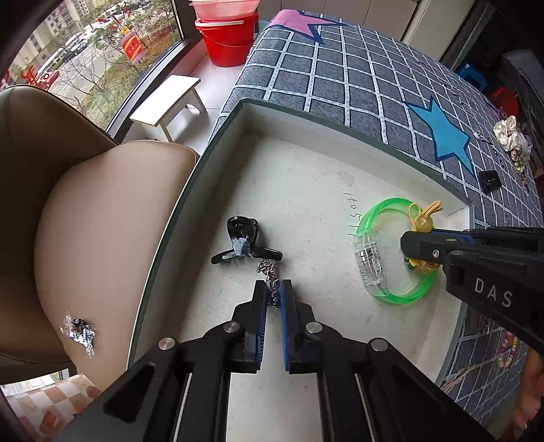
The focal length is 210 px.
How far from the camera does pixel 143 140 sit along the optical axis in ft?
0.987

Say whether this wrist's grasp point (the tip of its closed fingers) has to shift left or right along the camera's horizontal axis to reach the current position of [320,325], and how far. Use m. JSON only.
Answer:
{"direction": "right", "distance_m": 0.019}

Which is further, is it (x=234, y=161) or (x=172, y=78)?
(x=172, y=78)

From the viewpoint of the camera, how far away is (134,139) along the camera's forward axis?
700mm

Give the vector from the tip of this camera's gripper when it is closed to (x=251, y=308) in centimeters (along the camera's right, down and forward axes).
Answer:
(-1.1, 0.1, -3.6)

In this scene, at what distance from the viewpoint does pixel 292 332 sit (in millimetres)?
78

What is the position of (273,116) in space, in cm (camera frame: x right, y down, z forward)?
(0.0, -8.4, 13.6)

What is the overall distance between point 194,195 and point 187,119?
0.960m

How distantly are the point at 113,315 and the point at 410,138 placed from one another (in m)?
0.448

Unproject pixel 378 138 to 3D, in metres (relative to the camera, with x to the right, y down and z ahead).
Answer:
(0.099, -0.089, 0.167)

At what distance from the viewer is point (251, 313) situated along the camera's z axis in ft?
0.295

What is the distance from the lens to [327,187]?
5.83 inches

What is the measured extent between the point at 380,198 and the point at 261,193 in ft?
0.304

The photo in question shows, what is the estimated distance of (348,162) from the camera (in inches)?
6.02

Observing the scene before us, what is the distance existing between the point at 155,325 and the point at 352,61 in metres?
0.355

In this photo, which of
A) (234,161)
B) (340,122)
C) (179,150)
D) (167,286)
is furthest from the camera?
(179,150)

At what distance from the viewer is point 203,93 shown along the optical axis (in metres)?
0.883

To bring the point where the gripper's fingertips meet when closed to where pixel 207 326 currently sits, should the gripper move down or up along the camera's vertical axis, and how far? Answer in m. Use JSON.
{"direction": "down", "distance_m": 0.028}

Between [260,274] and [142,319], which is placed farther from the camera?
[260,274]

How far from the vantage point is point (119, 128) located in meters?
0.602

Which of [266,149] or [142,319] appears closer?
[142,319]

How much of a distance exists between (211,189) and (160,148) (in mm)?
247

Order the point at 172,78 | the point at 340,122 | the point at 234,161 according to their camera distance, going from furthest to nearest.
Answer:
the point at 172,78
the point at 340,122
the point at 234,161

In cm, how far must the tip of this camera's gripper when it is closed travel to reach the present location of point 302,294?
1.9

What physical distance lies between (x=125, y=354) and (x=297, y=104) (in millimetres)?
392

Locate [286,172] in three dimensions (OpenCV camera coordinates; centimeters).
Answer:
(0.9, -4.4, 14.9)

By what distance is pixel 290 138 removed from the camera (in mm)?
153
